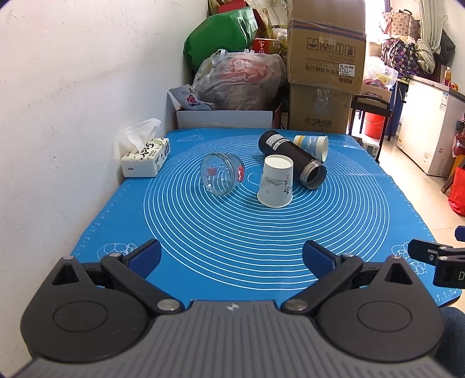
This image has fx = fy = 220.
From the image, the width of the white paper cup @ (275,192) is estimated at 5.6 centimeters.
The range from the camera to the tissue box @ (144,163) is 46.5 centimeters.
The white paper cup @ (275,192) appears at a camera distance of 37.6 centimeters.
At full length, the white paper cup @ (275,192) measures close to 9.6 centimeters.
